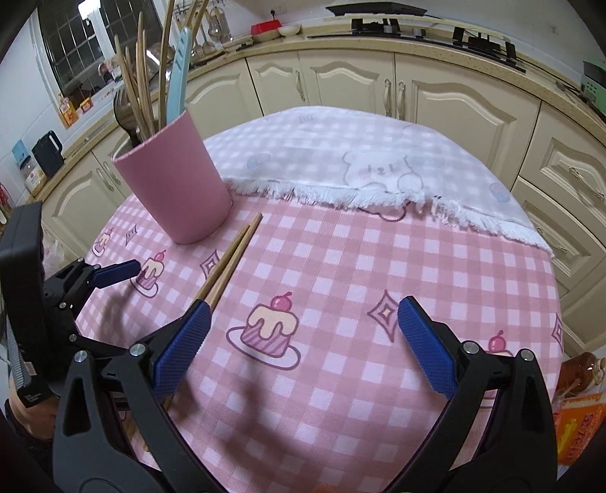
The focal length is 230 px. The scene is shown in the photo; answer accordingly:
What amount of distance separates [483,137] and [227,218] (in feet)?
2.038

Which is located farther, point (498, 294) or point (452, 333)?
point (498, 294)

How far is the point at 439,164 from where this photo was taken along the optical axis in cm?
21.1

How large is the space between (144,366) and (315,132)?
304 mm

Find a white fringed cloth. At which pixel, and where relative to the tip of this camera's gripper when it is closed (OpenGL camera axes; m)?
[379, 167], offset (0.073, 0.103, -0.092)

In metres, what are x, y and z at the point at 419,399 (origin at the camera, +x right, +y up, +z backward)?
(0.066, -0.097, -0.099)

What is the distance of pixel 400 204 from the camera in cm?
18.0

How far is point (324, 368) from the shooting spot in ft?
0.409

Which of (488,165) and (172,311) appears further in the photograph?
(488,165)

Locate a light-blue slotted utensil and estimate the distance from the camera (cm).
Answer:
[177, 75], 14.3 cm

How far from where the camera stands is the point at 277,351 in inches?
5.38

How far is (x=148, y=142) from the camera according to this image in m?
0.134

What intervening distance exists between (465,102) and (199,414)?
720 mm

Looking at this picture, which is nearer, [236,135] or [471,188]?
[471,188]

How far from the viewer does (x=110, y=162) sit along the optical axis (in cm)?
74.1

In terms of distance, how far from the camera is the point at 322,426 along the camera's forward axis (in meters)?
0.101

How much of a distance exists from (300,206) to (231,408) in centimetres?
17.4

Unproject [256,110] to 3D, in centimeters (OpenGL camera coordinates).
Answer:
(-26.9, 68.1, -115.4)

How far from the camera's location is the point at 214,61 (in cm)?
83.5
